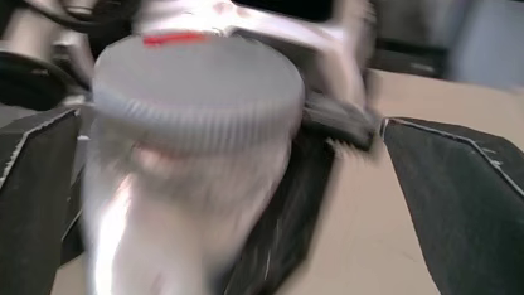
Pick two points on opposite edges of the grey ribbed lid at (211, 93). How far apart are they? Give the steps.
Actual size ~ 4.6 cm
Opposite edges: (93, 93), (302, 93)
Apparent size = 302 - 93 = 209 px
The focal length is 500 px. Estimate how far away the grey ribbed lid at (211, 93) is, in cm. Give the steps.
Distance from the camera = focal length * actual size / apparent size = 500 * 4.6 / 209 = 11.0 cm
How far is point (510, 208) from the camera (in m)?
0.068
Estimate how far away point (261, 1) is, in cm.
16.1
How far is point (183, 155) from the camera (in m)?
0.097
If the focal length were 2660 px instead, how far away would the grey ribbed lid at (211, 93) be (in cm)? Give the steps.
Distance from the camera = focal length * actual size / apparent size = 2660 * 4.6 / 209 = 58.5 cm
